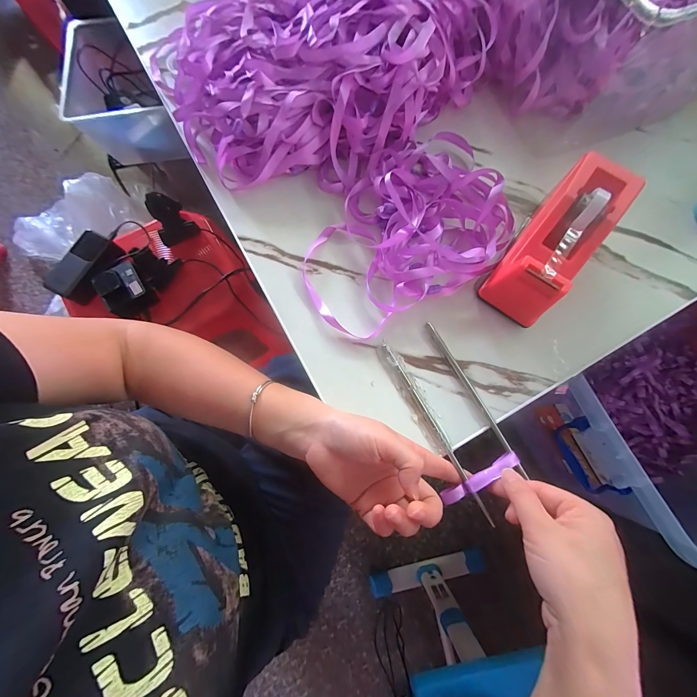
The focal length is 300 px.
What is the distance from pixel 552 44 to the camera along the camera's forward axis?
323 mm

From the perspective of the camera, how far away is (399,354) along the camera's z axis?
0.967 feet

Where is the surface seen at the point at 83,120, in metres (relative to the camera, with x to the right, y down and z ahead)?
(-0.575, -0.495, 0.649)

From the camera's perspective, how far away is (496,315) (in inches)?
12.05

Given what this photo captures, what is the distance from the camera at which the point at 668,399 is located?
0.520 metres

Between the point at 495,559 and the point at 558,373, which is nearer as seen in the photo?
the point at 558,373

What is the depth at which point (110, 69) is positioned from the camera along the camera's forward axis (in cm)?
74.1

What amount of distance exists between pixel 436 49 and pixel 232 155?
233 mm

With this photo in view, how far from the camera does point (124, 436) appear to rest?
0.202 meters

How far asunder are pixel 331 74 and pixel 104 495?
40.3 cm

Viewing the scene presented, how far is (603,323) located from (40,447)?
0.464 metres

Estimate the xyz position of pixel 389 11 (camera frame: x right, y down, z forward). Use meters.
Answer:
(0.040, -0.325, 0.289)

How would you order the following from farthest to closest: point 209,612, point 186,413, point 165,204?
1. point 165,204
2. point 186,413
3. point 209,612

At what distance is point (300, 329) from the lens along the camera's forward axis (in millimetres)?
307

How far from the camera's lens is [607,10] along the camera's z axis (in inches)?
12.00

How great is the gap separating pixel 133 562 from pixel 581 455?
0.580m

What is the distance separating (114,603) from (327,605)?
0.912 meters

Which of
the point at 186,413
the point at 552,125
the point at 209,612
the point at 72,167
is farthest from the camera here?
the point at 72,167

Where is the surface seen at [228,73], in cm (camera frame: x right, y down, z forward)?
(-12.5, -28.7, 31.1)

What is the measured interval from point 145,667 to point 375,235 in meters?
0.351

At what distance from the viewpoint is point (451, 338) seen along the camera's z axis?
30.1 cm

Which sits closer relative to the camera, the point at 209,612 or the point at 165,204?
the point at 209,612

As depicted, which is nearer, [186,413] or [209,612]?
[209,612]
